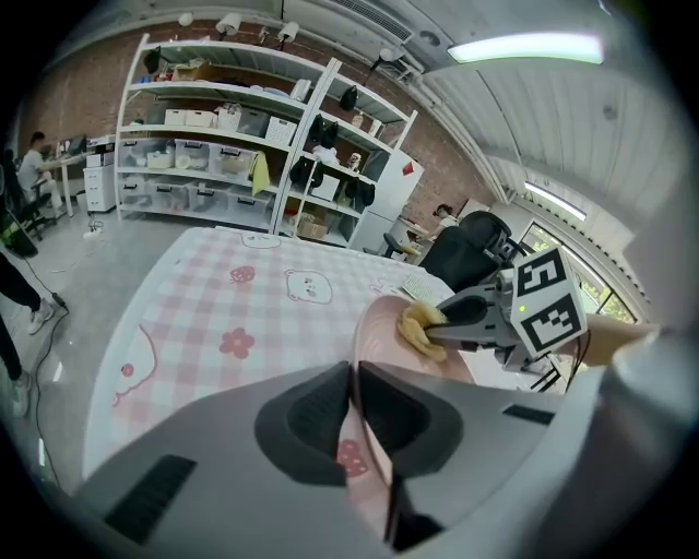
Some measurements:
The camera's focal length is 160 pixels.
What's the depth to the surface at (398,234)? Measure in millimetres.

Roughly 2556 millimetres from the viewpoint.

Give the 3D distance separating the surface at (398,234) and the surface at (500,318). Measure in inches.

The distance is about 103.0 inches.

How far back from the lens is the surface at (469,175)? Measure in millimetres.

Depth: 2580 millimetres.

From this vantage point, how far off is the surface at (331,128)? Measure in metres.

It's about 1.172 metres away.

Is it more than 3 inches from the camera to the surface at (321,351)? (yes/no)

yes

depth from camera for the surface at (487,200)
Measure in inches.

Approximately 124.2 inches.

